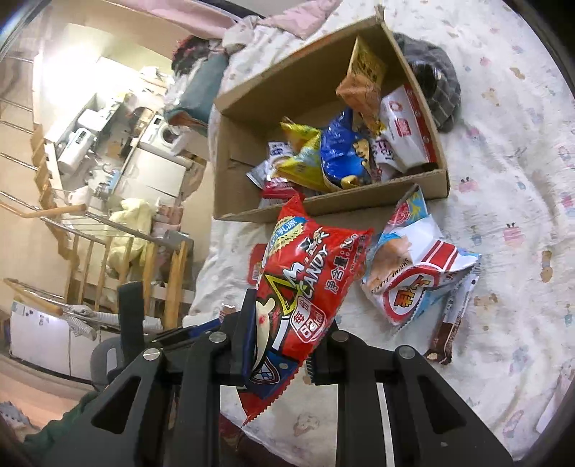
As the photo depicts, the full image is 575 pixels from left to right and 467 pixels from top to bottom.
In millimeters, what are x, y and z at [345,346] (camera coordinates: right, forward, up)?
(25, 73, -40)

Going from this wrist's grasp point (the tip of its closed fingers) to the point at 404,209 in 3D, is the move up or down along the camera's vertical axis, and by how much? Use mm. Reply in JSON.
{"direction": "up", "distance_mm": 59}

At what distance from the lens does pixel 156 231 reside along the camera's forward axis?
2029 millimetres

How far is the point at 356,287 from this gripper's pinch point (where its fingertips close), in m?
0.121

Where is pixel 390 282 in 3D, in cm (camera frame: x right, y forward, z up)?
(8.2, 14.5, -3.2)

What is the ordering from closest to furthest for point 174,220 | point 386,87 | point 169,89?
1. point 386,87
2. point 169,89
3. point 174,220

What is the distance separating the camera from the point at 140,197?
212.5cm

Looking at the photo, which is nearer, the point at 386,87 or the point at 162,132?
the point at 386,87

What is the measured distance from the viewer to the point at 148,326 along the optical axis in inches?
48.18

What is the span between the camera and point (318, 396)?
0.617ft

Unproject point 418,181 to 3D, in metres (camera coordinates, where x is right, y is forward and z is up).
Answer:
(0.101, 0.134, 0.041)

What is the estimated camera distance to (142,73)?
191.6 cm

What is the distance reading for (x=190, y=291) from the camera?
5.028 ft

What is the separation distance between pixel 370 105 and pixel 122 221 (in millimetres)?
2344

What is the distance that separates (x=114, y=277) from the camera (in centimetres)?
173.2

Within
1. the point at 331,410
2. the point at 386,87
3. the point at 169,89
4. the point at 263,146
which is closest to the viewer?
the point at 331,410

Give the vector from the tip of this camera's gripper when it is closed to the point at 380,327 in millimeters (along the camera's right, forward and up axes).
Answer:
(97, 55, -48)

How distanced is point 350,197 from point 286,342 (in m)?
0.141

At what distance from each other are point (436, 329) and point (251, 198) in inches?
12.05

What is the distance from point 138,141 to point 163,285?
180.2 cm

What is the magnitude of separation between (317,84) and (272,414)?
424 mm

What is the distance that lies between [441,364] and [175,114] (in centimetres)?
72.2

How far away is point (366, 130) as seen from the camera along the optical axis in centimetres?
18.8

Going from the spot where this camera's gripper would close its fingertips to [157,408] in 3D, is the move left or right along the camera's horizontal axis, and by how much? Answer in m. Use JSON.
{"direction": "left", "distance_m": 0.039}

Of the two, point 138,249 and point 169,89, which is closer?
point 169,89

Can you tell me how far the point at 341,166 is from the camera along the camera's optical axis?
187mm

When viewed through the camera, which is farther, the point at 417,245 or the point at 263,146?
the point at 263,146
